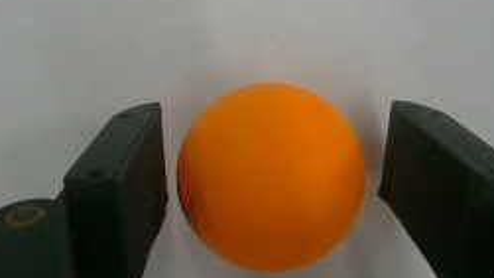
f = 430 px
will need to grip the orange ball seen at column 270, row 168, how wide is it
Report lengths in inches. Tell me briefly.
My estimate is 1.5 in.

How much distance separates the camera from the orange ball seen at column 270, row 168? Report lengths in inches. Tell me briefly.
About 3.2 in from the camera.

